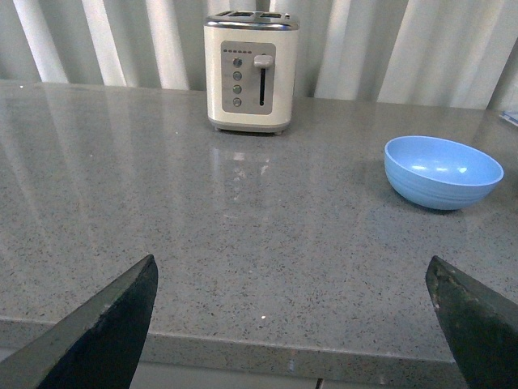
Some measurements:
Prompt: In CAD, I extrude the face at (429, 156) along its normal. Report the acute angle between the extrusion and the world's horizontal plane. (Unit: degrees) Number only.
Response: 24

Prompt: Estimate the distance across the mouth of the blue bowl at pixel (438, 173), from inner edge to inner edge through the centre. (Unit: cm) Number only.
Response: 13

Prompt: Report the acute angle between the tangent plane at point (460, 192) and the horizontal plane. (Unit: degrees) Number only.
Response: 75

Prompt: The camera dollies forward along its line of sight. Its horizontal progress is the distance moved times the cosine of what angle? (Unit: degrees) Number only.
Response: 32

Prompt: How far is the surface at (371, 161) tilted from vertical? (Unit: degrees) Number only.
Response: 90

